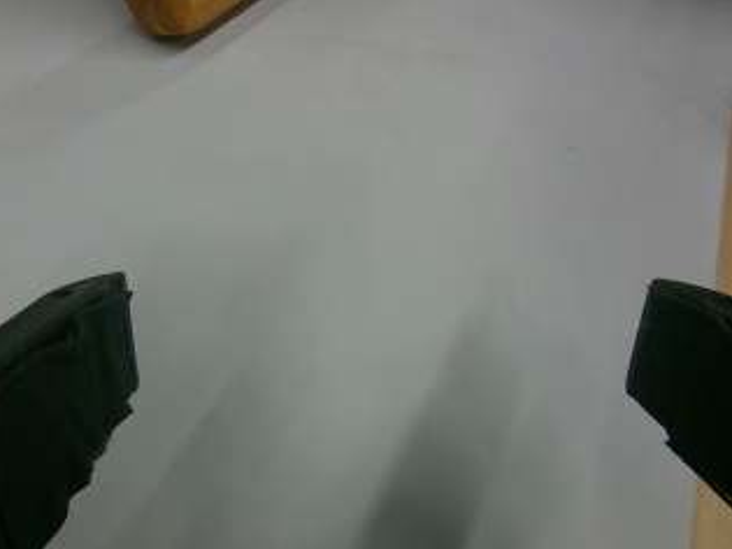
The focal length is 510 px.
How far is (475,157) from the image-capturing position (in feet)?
0.618

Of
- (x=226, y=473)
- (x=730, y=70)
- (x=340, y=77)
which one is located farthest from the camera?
(x=730, y=70)

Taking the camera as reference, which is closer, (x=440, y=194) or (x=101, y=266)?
(x=101, y=266)

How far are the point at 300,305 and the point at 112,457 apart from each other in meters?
0.058

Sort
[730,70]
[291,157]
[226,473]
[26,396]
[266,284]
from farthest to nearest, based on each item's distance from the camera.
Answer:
[730,70] → [291,157] → [266,284] → [226,473] → [26,396]

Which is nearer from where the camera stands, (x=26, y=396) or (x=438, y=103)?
(x=26, y=396)

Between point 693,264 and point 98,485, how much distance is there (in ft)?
0.642

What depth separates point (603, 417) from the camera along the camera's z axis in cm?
14.2

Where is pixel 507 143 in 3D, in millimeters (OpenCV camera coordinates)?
(54, -50, 197)

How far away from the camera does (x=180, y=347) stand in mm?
125

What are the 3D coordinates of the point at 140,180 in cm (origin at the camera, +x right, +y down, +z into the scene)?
(-6.8, -2.9, 14.9)

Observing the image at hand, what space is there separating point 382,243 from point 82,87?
11.4 centimetres

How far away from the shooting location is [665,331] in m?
0.076

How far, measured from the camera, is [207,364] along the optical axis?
0.124 meters

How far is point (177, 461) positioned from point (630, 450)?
11.6cm

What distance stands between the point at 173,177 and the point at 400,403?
0.096 m

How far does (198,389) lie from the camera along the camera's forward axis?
120mm

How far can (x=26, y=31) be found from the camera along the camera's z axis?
173 millimetres

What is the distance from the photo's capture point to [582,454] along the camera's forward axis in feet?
0.441

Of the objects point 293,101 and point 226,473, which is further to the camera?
point 293,101

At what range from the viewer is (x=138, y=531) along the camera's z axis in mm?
101

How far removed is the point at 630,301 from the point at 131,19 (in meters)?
0.206

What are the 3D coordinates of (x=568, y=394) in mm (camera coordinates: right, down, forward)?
(56, 33, 143)
